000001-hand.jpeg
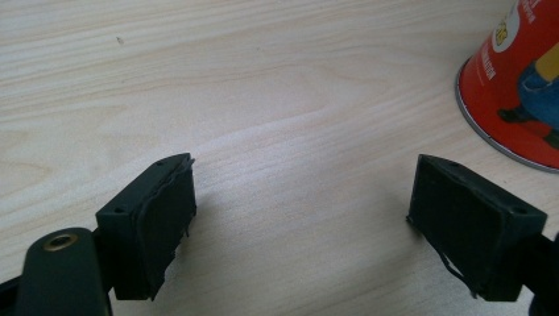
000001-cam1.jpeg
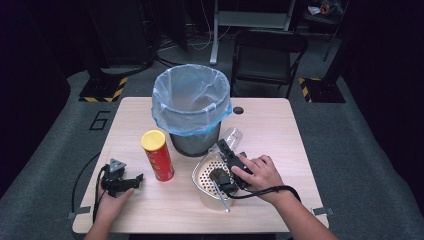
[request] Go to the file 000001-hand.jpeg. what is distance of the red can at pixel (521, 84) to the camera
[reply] 10 centimeters
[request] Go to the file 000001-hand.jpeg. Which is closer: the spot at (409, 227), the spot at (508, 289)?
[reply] the spot at (508, 289)
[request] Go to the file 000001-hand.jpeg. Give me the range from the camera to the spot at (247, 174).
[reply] 11 centimeters
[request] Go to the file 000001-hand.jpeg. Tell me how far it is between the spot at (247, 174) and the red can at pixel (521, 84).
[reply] 10 centimeters
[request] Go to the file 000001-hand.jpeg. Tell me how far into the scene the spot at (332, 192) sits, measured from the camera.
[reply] 11 centimeters
